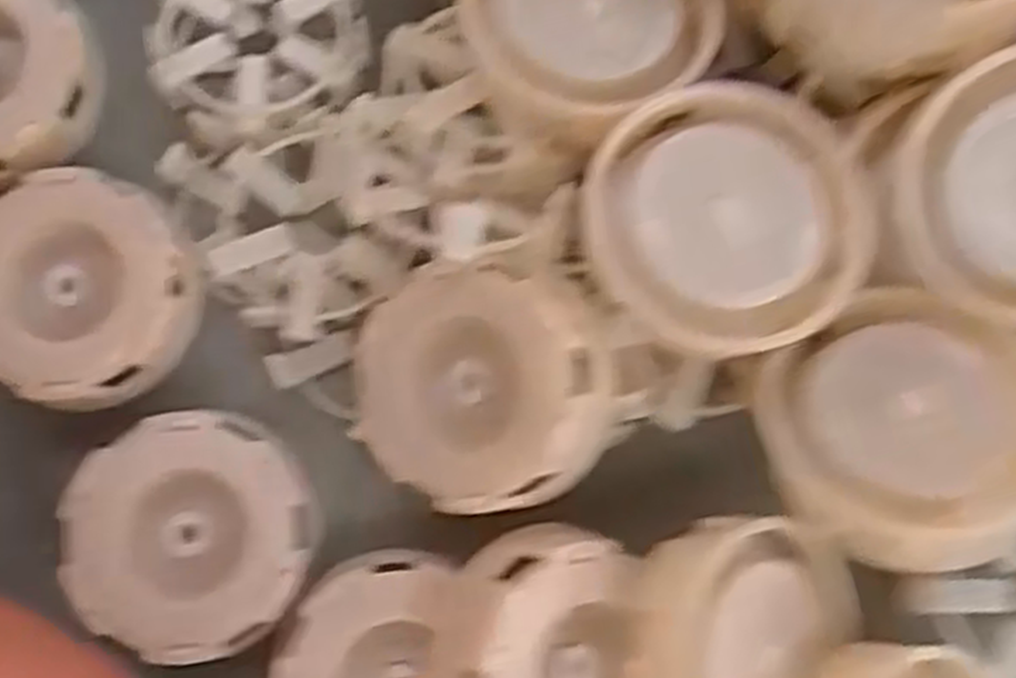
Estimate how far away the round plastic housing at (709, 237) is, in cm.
24.7
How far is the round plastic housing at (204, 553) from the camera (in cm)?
26.8
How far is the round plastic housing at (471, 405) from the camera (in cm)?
25.6
